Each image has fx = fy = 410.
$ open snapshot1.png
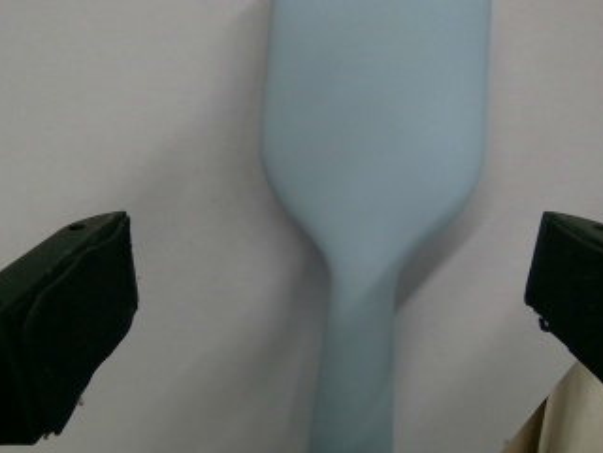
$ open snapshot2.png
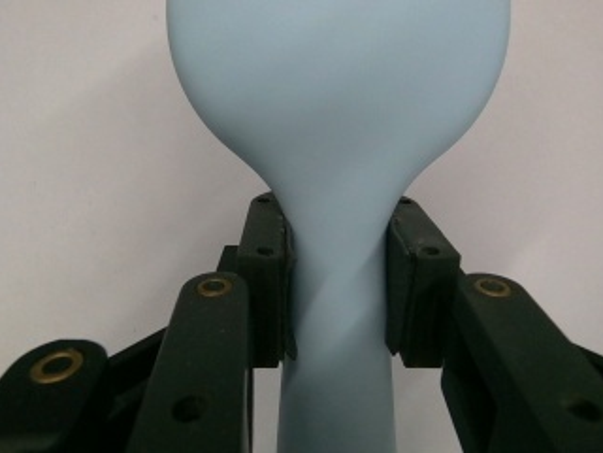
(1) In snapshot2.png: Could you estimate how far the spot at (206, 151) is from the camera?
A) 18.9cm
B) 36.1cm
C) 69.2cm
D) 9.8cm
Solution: A
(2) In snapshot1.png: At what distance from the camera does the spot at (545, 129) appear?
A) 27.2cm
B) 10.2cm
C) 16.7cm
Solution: C
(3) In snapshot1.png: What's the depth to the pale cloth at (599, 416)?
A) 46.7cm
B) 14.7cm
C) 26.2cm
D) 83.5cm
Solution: B
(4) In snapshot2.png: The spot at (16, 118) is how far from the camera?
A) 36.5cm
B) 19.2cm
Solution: B
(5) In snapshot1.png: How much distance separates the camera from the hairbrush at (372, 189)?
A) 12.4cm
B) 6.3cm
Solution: A
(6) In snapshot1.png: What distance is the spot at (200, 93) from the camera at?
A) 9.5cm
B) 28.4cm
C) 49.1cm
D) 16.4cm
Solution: D
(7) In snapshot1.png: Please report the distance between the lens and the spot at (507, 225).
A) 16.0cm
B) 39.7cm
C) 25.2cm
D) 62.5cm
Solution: A
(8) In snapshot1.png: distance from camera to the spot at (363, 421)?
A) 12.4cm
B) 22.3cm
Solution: A
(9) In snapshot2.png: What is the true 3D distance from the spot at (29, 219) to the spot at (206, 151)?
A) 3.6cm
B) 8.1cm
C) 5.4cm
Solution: B
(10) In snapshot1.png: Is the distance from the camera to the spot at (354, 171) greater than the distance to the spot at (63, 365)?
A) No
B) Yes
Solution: B
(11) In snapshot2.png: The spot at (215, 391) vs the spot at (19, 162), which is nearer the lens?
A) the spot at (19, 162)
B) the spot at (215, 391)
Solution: B
